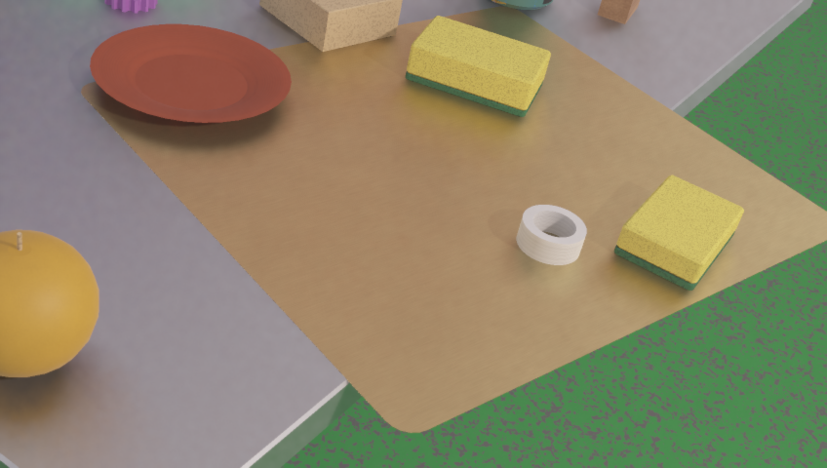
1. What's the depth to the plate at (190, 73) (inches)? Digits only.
35.3
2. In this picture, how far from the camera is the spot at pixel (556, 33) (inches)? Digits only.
43.4
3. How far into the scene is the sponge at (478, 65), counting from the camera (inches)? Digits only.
36.9
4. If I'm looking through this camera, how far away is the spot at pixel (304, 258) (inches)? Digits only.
29.0
